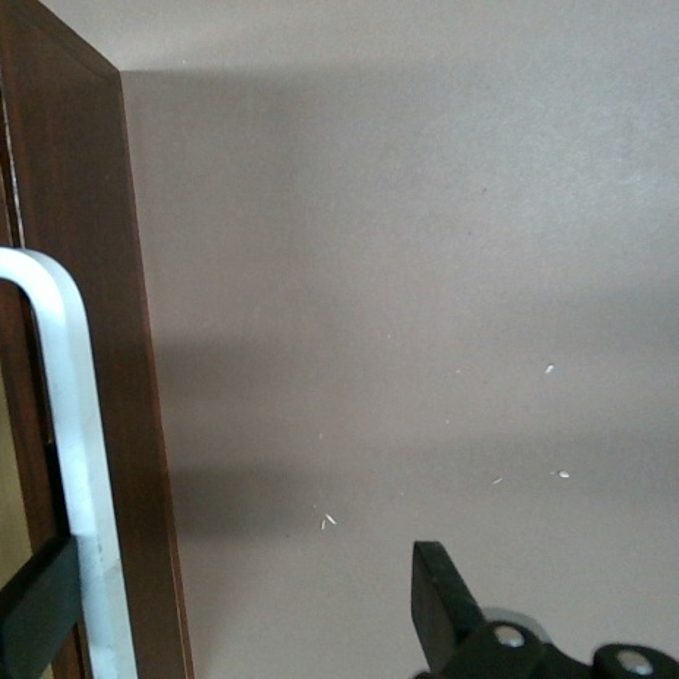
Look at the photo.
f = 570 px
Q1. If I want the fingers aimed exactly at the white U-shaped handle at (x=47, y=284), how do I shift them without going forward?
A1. 4.5 cm left and 8.2 cm up

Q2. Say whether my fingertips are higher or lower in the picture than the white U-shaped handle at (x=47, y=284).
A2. lower

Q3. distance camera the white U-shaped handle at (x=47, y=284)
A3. 13.4 cm

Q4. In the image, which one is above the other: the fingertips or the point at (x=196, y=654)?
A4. the fingertips

